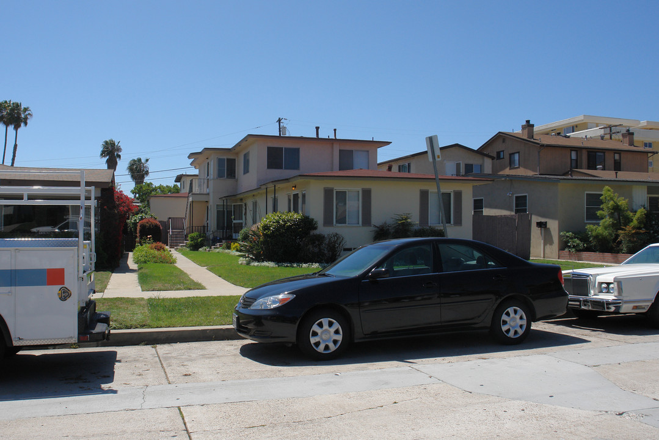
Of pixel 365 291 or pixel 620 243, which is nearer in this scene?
pixel 365 291

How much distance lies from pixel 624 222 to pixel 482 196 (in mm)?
6951

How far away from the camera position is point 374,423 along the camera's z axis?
15.6 ft

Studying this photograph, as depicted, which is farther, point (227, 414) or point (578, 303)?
point (578, 303)

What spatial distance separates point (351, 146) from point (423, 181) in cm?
771

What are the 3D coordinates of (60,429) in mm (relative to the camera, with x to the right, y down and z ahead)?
(-2288, 1782, 4582)

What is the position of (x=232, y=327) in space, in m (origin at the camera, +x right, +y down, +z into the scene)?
(-1.52, 1.68, 8.42)

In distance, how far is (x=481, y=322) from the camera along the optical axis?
766 cm

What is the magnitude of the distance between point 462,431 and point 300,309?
2803 millimetres

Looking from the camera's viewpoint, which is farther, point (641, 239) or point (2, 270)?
point (641, 239)

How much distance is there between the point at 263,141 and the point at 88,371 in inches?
813

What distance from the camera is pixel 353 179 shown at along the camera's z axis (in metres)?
20.5

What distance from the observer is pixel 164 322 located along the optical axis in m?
8.59

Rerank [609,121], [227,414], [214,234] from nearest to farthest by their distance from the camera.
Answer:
[227,414] → [214,234] → [609,121]

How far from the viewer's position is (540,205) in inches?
979

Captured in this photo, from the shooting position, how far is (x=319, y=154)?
90.2 feet

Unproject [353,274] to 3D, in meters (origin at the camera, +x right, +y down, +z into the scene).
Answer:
(0.33, 0.75, 7.43)

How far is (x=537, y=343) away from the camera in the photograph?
26.4ft

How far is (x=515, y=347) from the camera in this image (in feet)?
25.4

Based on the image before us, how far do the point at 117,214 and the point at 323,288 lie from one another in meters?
13.2

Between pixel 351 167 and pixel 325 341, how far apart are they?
21.7m

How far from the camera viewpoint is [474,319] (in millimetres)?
7617

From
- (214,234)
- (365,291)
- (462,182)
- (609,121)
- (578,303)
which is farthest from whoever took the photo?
(609,121)
